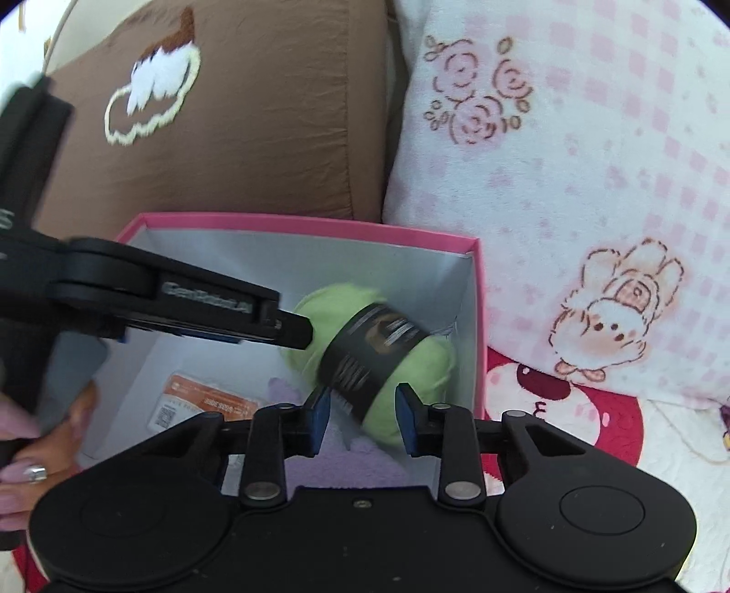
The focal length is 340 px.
Looking through the camera, the spot at pixel (456, 443) is about 7 centimetres away.
Looking through the camera, the spot at pixel (498, 41) is about 13 centimetres away.
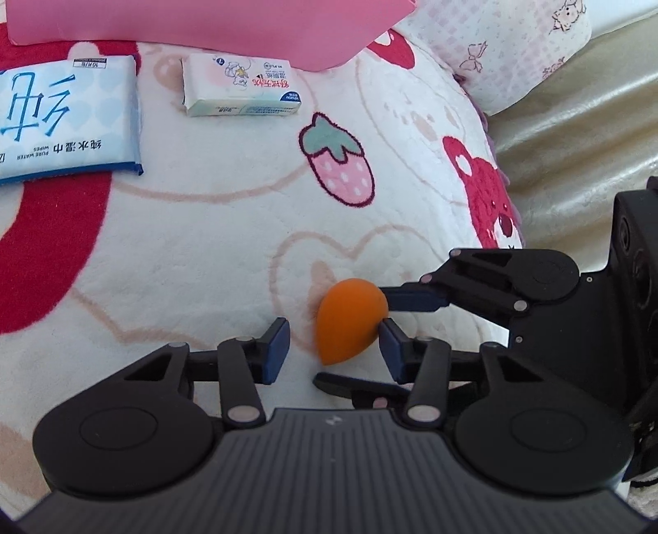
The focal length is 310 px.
Looking through the camera, the spot at pixel (550, 224) is about 61 centimetres away.
Looking through the camera, the spot at pixel (565, 139) is about 60 centimetres away.
